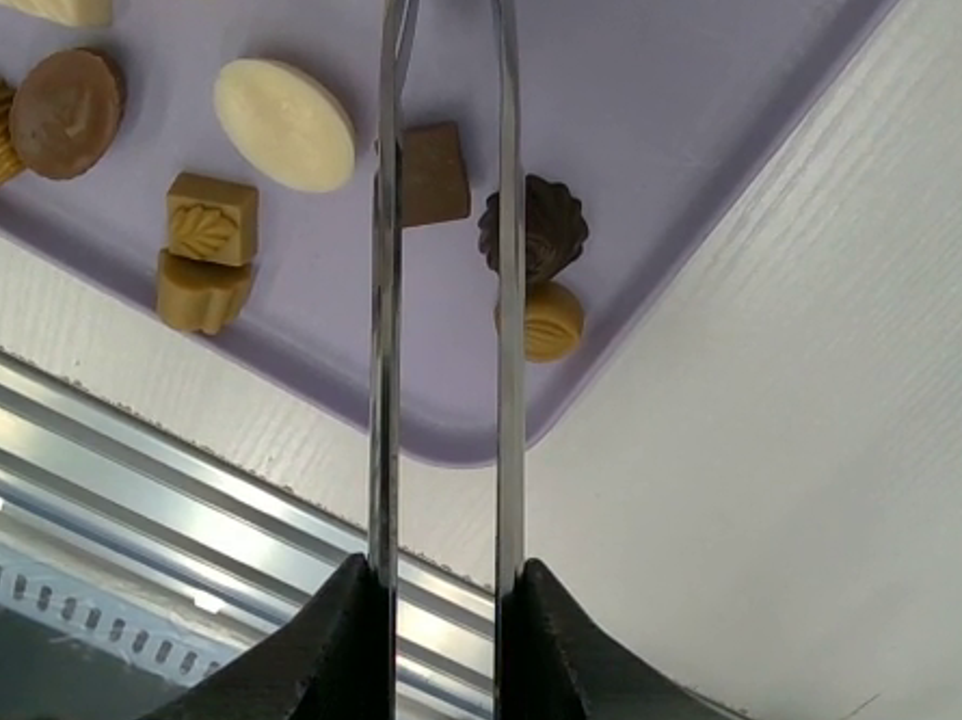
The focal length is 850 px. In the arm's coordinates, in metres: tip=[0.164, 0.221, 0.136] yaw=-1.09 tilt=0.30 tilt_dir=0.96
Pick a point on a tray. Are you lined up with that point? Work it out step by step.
Tray: at (671, 61)
Spot straight below the gripper: (513, 291)
Gap right in the picture ~ 0.037 m
Gap up in the picture ~ 0.064 m
Picture right, in the arm's axes = (cos(yaw), sin(yaw)) = (cos(-1.09), sin(-1.09)) = (0.462, -0.887)
Picture up, in the arm's axes = (-sin(yaw), cos(yaw)) = (0.887, 0.462)
Move = gap right * picture right + gap up * picture up = 0.037 * (0.462, -0.887) + 0.064 * (0.887, 0.462) = (0.074, -0.003) m
Target = tip + move = (0.164, 0.221) + (0.074, -0.003) = (0.238, 0.218) m
Length of the move = sqrt(0.074**2 + (-0.003)**2) = 0.074 m
Lined up (within 0.02 m)? 0.074 >= 0.02, so no
